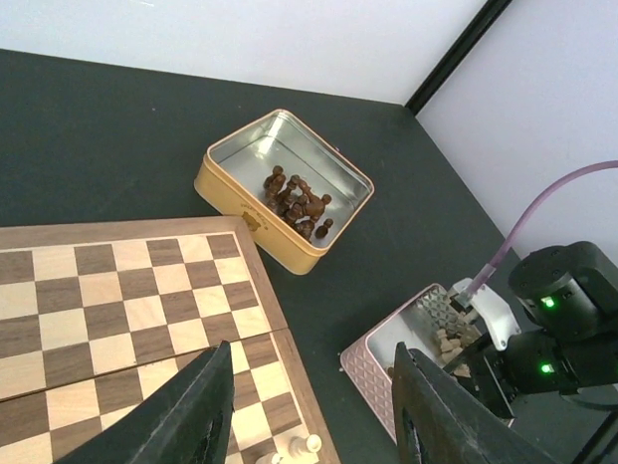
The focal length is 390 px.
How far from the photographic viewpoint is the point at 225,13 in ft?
1.875

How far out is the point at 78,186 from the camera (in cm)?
40.7

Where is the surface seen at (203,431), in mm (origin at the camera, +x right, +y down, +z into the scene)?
(-20, 38, 74)

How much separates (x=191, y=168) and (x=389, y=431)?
1.255ft

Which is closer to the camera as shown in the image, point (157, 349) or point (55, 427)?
point (55, 427)

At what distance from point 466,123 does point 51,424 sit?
88.1 centimetres

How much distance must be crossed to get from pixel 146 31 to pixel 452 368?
1.936 feet

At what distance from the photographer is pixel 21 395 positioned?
268 mm

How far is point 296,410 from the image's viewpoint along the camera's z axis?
1.149 feet

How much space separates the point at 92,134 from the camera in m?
0.455

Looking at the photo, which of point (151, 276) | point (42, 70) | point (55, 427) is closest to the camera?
point (55, 427)

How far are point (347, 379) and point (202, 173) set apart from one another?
0.933ft

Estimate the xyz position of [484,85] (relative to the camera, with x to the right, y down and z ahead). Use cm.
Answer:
(37.4, -31.3, 82.4)

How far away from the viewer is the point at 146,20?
531mm

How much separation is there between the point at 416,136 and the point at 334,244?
433 millimetres

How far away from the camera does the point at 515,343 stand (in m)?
0.379

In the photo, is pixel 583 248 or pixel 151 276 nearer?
pixel 583 248

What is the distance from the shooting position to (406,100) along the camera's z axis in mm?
941

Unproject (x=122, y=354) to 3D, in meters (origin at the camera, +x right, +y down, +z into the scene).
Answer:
(-0.149, 0.099, 0.311)

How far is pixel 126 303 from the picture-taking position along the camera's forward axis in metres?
0.337

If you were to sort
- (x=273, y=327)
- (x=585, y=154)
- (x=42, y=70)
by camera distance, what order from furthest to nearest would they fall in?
(x=585, y=154) → (x=42, y=70) → (x=273, y=327)

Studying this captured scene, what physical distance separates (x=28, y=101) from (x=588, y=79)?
85.6 cm

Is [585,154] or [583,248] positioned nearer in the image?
[583,248]
